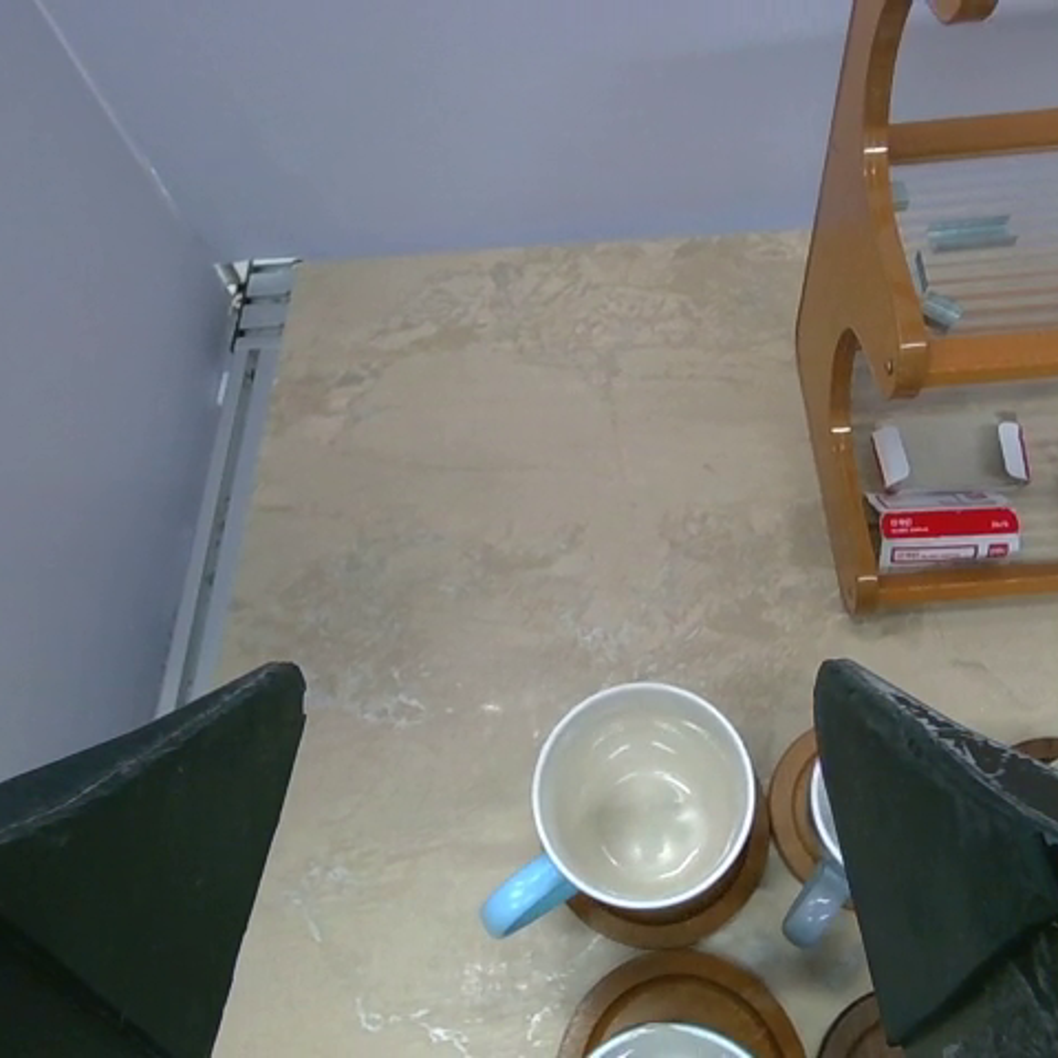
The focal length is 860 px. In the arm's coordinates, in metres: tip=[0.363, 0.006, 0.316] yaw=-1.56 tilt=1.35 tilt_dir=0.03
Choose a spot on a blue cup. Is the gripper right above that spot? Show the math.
Blue cup: pixel (644, 776)
Where the gripper would land: (637, 887)
Error right in the image ≈ 0.005 m
Error up in the image ≈ 0.051 m
Image right, in the arm's axes = (cos(yaw), sin(yaw)) = (cos(-1.56), sin(-1.56)) = (0.011, -1.000)
Image up, in the arm's axes = (-sin(yaw), cos(yaw)) = (1.000, 0.011)
Move = error right * image right + error up * image up = 0.005 * (0.011, -1.000) + 0.051 * (1.000, 0.011) = (0.051, -0.004) m
Target = tip + move = (0.363, 0.006) + (0.051, -0.004) = (0.414, 0.002) m
Distance to move = sqrt(0.051^2 + (-0.004)^2) = 0.051 m
Lined up (within 0.02 m)? 0.051 >= 0.02, so no
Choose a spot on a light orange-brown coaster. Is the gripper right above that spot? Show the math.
Light orange-brown coaster: pixel (704, 990)
Where the gripper would land: (637, 887)
Error right in the image ≈ 0.028 m
Error up in the image ≈ -0.041 m
Image right, in the arm's axes = (cos(yaw), sin(yaw)) = (cos(-1.56), sin(-1.56)) = (0.011, -1.000)
Image up, in the arm's axes = (-sin(yaw), cos(yaw)) = (1.000, 0.011)
Move = error right * image right + error up * image up = 0.028 * (0.011, -1.000) + (-0.041) * (1.000, 0.011) = (-0.041, -0.028) m
Target = tip + move = (0.363, 0.006) + (-0.041, -0.028) = (0.322, -0.022) m
Distance to move = sqrt((-0.041)^2 + (-0.028)^2) = 0.050 m
Lined up (within 0.02 m)? 0.050 >= 0.02, so no
